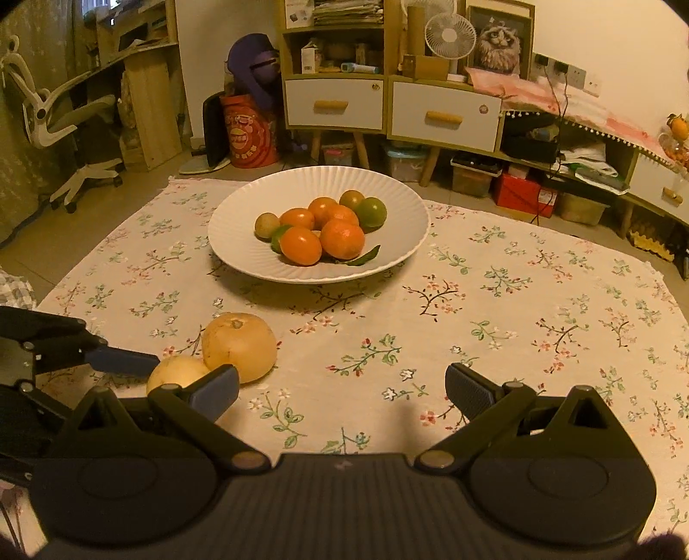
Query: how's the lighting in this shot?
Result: it's indoors with a warm, yellowish and slightly dim look.
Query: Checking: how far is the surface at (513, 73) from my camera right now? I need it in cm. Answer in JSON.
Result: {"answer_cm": 88}
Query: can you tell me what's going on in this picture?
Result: a black gripper is over a table with a patterned cloth, where there's a dish of small fruit and a couple of round yellowish fruits, with shelves and drawers in the room behind.
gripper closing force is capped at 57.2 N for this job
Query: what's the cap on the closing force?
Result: 57.2 N
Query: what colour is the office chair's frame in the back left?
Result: white or off-white
